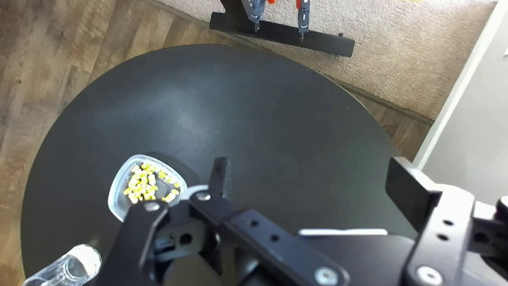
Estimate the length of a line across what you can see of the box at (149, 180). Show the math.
Physical size: about 18.5 cm
Edge pixels: (109, 194), (177, 172)
Apparent size = sqrt((177 - 109)^2 + (194 - 172)^2) = 71 px
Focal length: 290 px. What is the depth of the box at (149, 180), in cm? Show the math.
Depth = focal length * physical size / apparent size = 290 * 18.5 / 71 = 75.6 cm
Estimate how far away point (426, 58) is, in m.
1.373
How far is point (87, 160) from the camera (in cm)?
77.6
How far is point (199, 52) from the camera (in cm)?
72.3
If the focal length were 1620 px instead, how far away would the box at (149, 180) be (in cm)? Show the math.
Depth = focal length * physical size / apparent size = 1620 * 18.5 / 71 = 422.1 cm
